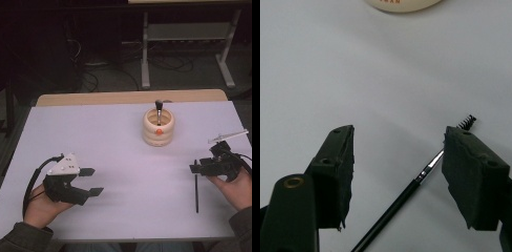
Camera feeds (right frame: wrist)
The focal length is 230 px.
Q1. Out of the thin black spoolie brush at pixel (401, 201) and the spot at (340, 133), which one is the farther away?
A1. thin black spoolie brush at pixel (401, 201)

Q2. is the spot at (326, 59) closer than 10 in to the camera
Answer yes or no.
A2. yes

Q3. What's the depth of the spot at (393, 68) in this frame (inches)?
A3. 7.3

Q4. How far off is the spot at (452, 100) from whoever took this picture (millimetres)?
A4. 165

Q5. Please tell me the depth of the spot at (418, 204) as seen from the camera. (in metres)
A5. 0.145

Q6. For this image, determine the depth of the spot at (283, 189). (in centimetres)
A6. 6.5

